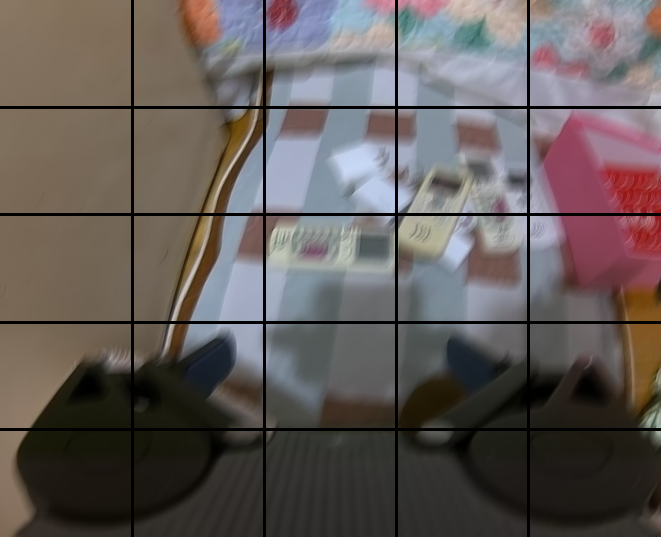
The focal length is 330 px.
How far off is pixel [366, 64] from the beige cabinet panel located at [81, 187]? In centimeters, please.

Approximately 44.1 centimetres

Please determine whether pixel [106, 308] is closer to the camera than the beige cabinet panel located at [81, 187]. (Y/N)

N

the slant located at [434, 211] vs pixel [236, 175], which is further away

Pixel [236, 175]

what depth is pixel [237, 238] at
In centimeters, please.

Approximately 39.0 centimetres

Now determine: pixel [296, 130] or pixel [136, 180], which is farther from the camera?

Pixel [296, 130]

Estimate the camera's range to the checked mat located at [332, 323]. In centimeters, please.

Approximately 33.7 centimetres

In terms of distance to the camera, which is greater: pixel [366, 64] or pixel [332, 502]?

Pixel [366, 64]

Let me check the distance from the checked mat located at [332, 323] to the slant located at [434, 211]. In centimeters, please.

Approximately 16.2 centimetres

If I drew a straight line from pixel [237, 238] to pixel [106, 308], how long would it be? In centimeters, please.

Approximately 18.4 centimetres

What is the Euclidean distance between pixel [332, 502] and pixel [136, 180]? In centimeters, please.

Approximately 32.8 centimetres

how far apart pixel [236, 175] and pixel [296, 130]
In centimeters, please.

Approximately 11.4 centimetres

